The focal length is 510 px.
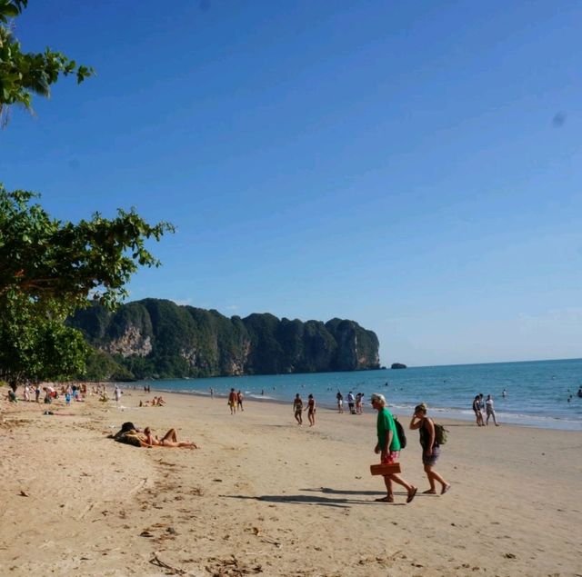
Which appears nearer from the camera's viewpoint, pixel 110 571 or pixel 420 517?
pixel 110 571

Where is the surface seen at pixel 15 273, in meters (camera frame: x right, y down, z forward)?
(-4.23, -0.22, 7.88)

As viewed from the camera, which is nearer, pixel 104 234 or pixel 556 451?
pixel 104 234

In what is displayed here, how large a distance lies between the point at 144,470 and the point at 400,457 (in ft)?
23.4

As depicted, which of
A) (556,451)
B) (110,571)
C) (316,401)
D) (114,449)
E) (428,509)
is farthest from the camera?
(316,401)

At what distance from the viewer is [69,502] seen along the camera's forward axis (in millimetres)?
7453

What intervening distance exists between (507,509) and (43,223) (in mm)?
8749

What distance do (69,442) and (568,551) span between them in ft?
35.3

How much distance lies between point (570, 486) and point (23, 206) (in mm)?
12071

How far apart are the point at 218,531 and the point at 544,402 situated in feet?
148

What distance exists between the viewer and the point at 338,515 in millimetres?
7402

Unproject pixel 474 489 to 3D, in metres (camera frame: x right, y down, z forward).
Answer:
(3.51, 3.85, 9.80)

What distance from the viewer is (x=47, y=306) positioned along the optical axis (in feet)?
33.1

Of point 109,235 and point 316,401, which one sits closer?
point 109,235

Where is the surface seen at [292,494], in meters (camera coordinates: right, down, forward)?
(0.02, 3.51, 8.70)

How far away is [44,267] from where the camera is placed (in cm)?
799

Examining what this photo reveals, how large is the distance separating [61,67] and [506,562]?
6.74m

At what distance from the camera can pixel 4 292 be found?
8375 mm

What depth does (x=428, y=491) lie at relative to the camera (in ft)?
29.7

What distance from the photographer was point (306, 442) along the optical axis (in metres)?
17.6

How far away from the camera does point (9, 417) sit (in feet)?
65.2

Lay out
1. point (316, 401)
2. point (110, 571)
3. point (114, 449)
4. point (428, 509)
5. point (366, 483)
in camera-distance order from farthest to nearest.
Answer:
point (316, 401) → point (114, 449) → point (366, 483) → point (428, 509) → point (110, 571)

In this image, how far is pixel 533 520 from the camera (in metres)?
7.68
